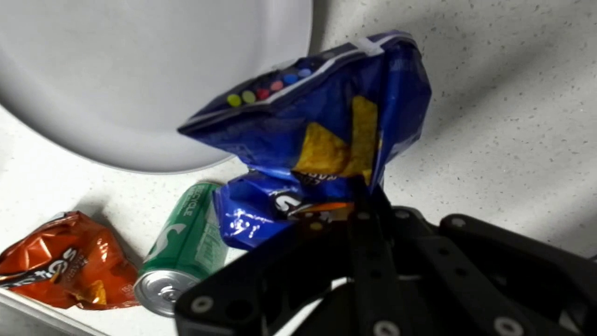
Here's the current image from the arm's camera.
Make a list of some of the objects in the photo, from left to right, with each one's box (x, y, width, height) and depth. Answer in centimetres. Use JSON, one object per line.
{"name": "red chip bag", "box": [0, 211, 138, 98], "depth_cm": 32.4}
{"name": "gray round plate", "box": [0, 0, 312, 173], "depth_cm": 26.7}
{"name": "green soda can", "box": [134, 182, 94, 135], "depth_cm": 24.4}

